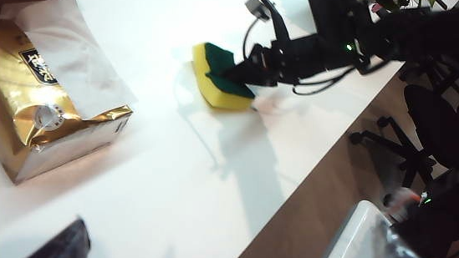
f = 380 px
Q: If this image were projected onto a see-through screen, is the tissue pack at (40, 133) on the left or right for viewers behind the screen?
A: right
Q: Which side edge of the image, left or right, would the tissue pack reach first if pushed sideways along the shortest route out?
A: left
